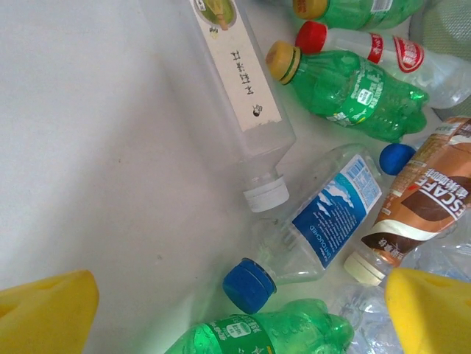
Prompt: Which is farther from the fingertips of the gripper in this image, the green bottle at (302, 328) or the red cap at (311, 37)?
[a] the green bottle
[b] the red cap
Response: b

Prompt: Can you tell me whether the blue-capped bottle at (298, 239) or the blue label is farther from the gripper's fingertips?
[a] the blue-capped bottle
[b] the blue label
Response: b

